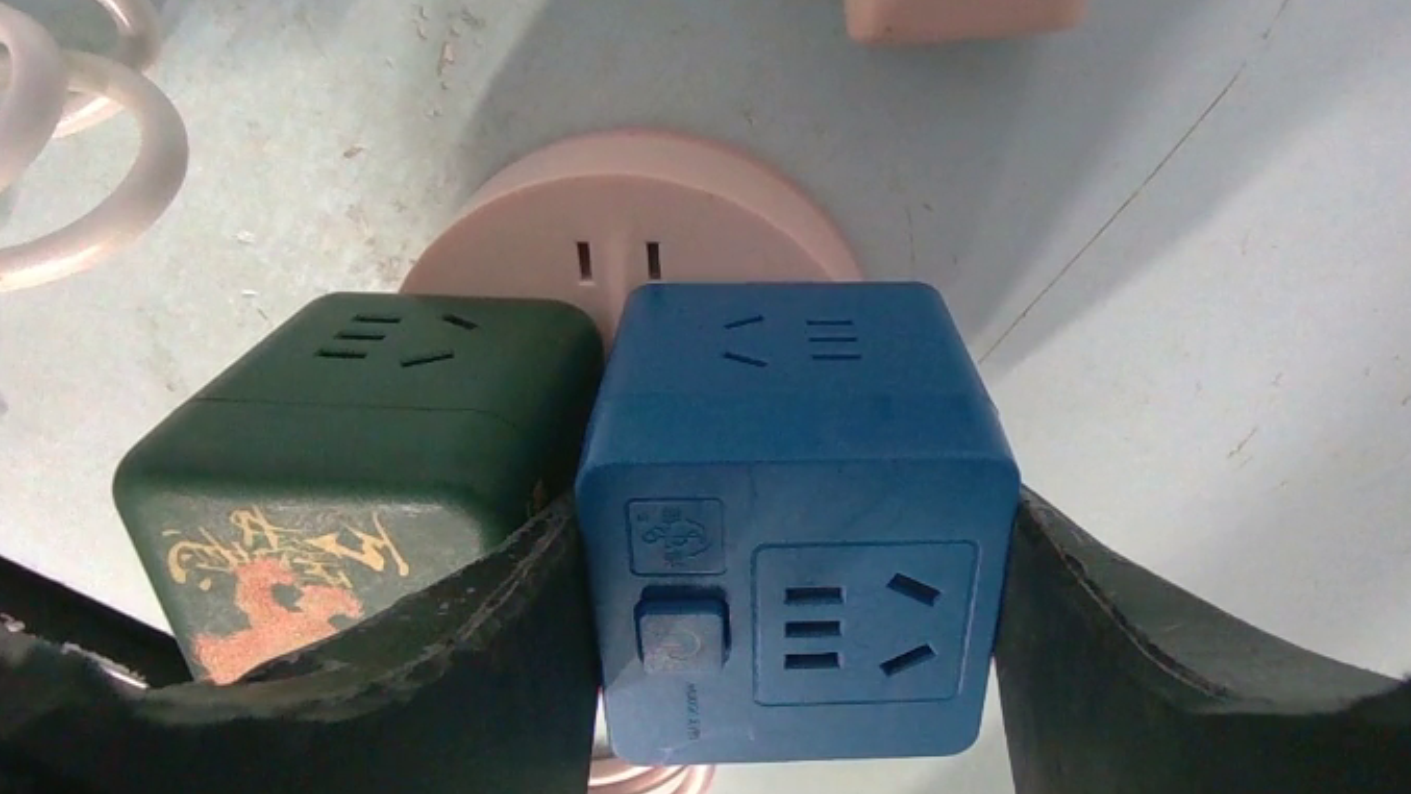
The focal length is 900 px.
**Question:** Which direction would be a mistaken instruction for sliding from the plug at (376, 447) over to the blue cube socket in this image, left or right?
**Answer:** Left

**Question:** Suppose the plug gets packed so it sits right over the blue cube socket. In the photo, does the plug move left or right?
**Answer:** Right

